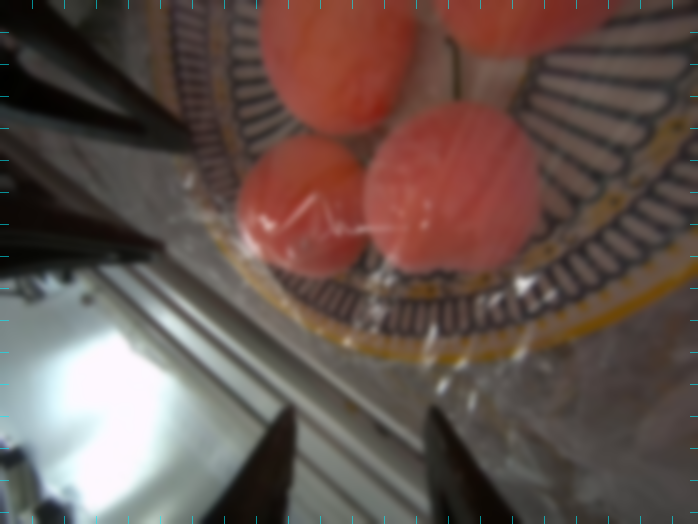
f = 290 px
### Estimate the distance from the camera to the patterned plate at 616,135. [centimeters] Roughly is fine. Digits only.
8

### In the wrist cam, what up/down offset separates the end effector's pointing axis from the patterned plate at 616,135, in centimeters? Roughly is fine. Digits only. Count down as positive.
-8

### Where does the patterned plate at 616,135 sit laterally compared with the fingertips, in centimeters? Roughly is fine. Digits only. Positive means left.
-7

